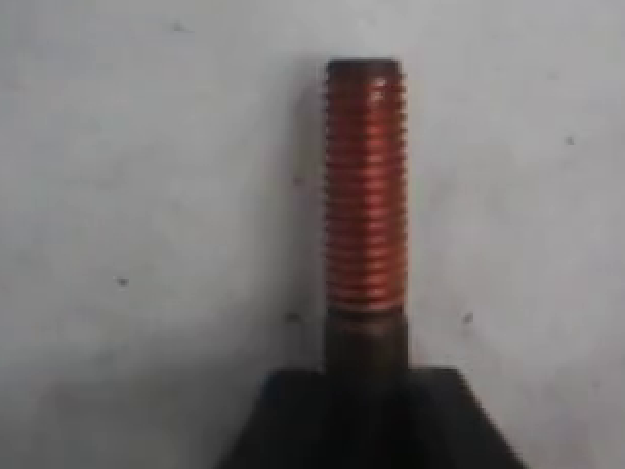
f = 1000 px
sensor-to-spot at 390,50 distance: 122 mm
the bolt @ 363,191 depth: 107 mm
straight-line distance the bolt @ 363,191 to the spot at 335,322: 15 mm
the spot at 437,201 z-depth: 131 mm
